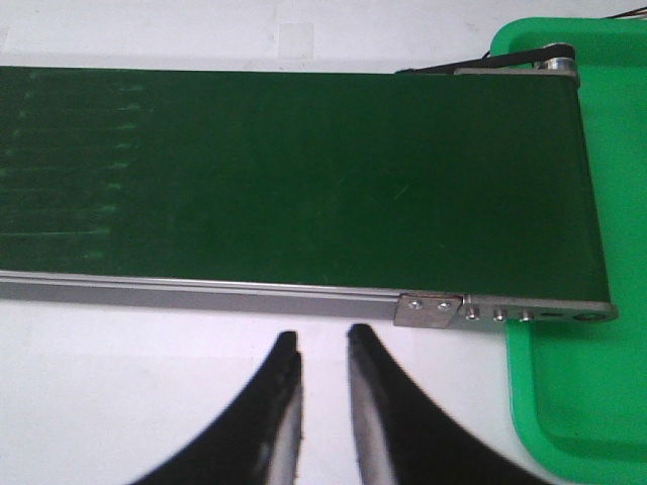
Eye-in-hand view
From the camera's viewpoint, the closer of the surface at (557, 185) and the surface at (143, 42) is the surface at (557, 185).
From the lens, the surface at (577, 302) is about 26.2 cm away.
The z-distance from the camera to the surface at (156, 55) is 43.4 cm.
The camera sees the surface at (169, 158) at a depth of 30.9 cm.
From the viewpoint of this photo, the surface at (108, 120) is 32.2 cm away.
The depth of the surface at (121, 341) is 33.8 cm.
